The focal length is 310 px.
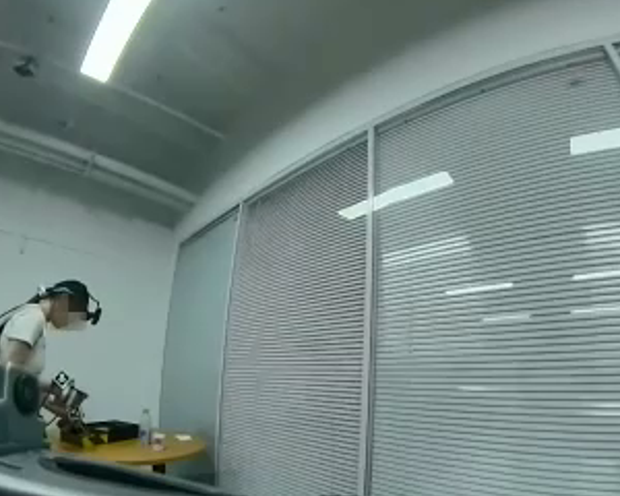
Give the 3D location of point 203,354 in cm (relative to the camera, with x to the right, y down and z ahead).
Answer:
(-77.6, 72.8, 208.7)

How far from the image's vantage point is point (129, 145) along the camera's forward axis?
3029mm

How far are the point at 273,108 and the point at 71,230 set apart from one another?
206.0 cm

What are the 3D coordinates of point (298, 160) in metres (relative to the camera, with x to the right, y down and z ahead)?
(-0.071, -0.538, 1.958)

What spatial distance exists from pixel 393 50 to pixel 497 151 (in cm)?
107.0

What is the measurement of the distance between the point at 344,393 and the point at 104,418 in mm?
2271

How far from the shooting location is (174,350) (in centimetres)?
247.5

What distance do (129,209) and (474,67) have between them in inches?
119.94

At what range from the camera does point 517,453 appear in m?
0.658

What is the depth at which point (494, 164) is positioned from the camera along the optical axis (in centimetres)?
109.1

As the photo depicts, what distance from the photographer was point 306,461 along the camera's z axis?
3.809ft

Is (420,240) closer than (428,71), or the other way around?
(420,240)

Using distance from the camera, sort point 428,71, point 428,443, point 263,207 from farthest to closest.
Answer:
point 263,207
point 428,71
point 428,443

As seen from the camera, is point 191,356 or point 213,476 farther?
point 191,356

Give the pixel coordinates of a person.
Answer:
[25,339]

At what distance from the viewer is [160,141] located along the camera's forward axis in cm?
327.8

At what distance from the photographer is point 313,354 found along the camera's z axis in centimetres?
136.5

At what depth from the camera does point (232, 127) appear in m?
3.057
